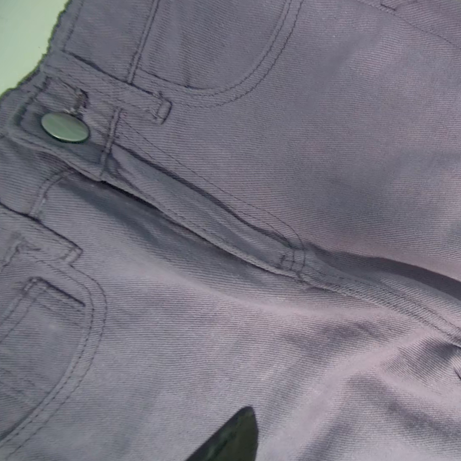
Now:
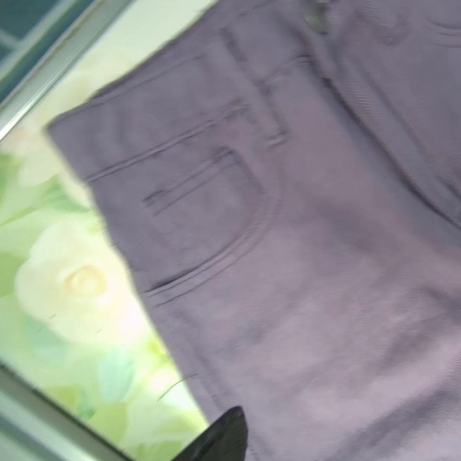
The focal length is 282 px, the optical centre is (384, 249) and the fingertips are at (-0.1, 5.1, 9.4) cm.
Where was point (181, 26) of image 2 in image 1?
out of view
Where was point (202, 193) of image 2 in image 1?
[21, 330]
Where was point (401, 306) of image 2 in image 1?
[265, 362]
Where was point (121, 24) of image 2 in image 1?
out of view
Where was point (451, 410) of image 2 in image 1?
[346, 443]
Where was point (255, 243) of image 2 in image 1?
[92, 358]
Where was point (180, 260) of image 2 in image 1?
[20, 403]
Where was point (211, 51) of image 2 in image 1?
out of view
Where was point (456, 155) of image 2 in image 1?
[267, 201]
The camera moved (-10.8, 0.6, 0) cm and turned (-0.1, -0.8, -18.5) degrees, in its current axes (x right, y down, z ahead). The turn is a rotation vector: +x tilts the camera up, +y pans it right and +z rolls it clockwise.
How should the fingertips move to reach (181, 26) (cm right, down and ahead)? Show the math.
Same point in image 1: out of view, so can't triangulate
Estimated depth ≈ 16.5 cm
Right of the camera ≈ -11.8 cm
Down from the camera ≈ -12.2 cm
Offset = (right, down, depth) − fingertips = (-11.8, -12.2, 16.5) − (-0.1, 5.1, 9.4) = (-11.7, -17.3, 7.1) cm
Would the fingertips close on that exact spot? no
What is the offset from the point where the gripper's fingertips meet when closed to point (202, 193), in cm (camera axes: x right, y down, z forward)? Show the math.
Same point in image 1: (21, 330)
Lens distortion: small
Corrected for the turn = (21, 330) rotated by (0.1, 0.8, 18.5) degrees = (25, 211)
Disparity in x = 25 − 202 = -177 px
Pixels from centre = 25 − 384 = -359 px
Depth = (focal length × move right − pixels from centre × move ahead) ÷ disparity = (282 × (-10.8) − (-359) × 0) ÷ (-177) = (-3045.6 − 0) ÷ (-177) = -3045.6 ÷ (-177) = 17.2 cm
Right of the camera = (x − centre x) × depth ÷ focal length = (202 − 384) × 17.2 ÷ 282 = -11.1 cm
Down from the camera = (y − centre y) × depth ÷ focal length = (193 − 249) × 17.2 ÷ 282 = -3.4 cm
Offset = (right, down, depth) − fingertips = (-11.1, -3.4, 17.2) − (-0.1, 5.1, 9.4) = (-11.0, -8.5, 7.8) cm
Would the fingertips close on that exact spot? no
